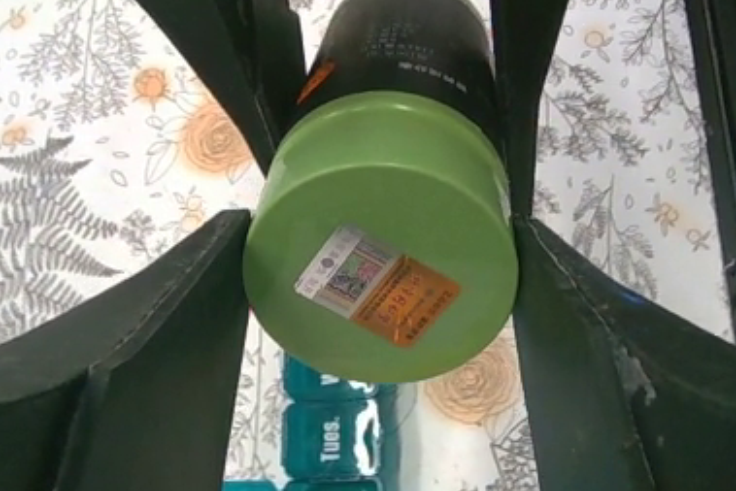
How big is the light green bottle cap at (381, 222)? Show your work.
Real size ≈ 5.5 cm
Edges: (381, 92), (381, 381)
Size in pixels = 381 - 92 = 289 px
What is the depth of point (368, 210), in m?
0.128
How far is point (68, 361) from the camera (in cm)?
7.8
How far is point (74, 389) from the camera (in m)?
0.069
